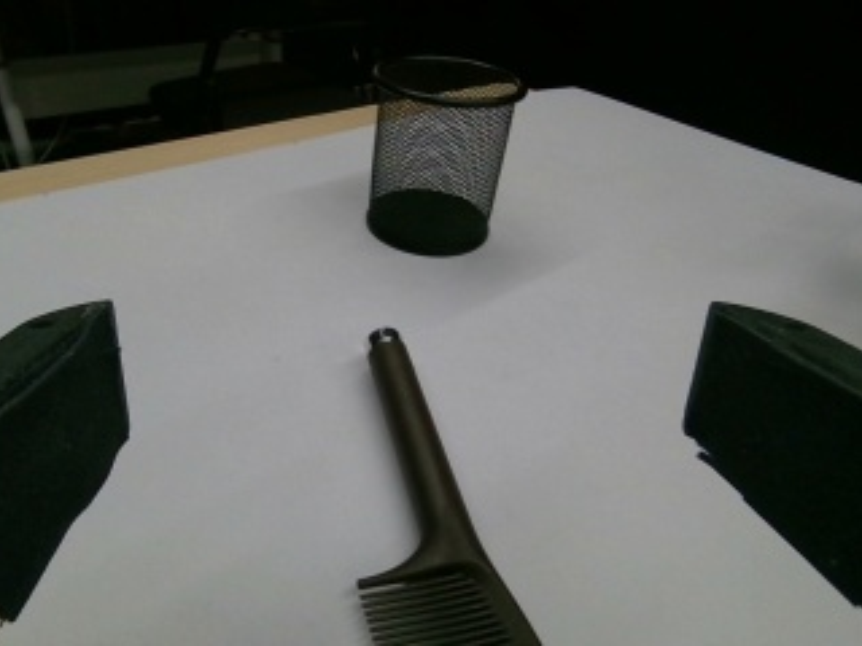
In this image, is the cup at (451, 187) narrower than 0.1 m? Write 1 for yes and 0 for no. 1
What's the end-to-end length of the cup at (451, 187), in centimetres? 12.6 cm.
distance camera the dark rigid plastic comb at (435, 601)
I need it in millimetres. 186 mm.
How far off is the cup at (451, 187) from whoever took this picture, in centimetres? 34.2 cm.
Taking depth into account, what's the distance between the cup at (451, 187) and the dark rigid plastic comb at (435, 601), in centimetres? 23.2 cm.
